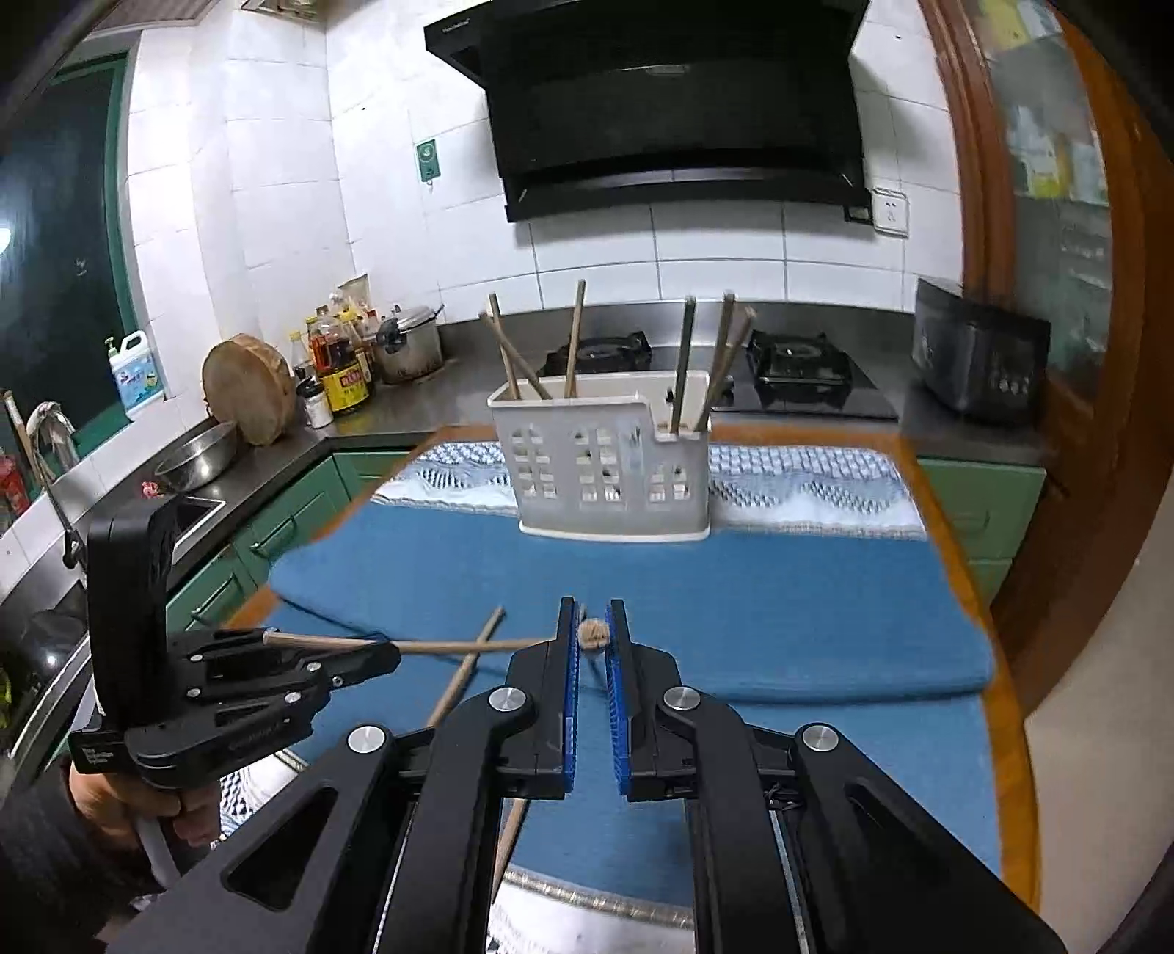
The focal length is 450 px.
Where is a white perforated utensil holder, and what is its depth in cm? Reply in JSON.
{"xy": [596, 465], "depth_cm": 39.4}
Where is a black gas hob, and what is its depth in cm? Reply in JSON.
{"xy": [784, 372], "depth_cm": 81.1}
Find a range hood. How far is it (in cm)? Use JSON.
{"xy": [588, 111], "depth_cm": 76.1}
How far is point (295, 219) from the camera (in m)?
0.94
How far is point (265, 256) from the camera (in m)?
0.89
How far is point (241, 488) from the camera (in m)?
0.78
